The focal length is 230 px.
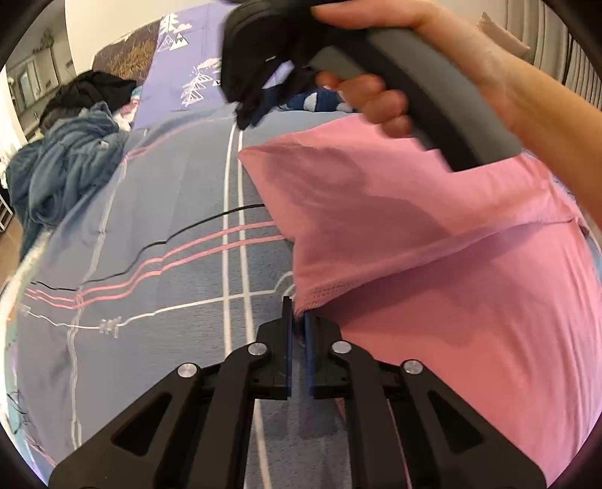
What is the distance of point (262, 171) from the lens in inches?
6.99

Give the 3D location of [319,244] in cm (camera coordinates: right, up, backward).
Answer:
(1.2, 0.0, -13.1)

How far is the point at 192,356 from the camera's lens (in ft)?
0.381

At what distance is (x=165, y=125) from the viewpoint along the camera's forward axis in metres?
0.415

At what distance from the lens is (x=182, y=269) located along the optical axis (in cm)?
15.9

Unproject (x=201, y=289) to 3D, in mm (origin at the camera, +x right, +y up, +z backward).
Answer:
(-65, -29, -143)

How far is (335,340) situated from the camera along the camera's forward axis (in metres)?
0.082

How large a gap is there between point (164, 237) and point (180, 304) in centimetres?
8.6

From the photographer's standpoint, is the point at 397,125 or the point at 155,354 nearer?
the point at 397,125

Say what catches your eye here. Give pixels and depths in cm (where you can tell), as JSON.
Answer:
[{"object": "crumpled teal blanket", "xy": [64, 166]}, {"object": "grey-blue striped bed cover", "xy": [169, 225], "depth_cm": 20.1}, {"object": "pink garment", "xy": [433, 282], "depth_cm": 12.0}]

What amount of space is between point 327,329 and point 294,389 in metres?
0.040

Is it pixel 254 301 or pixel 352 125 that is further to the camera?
pixel 352 125

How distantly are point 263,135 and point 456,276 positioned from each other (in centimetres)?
24.6

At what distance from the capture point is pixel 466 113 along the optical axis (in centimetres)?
6.5

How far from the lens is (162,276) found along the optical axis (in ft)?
0.540

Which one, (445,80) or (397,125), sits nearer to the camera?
(445,80)

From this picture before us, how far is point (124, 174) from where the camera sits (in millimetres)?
369

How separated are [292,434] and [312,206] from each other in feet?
0.450
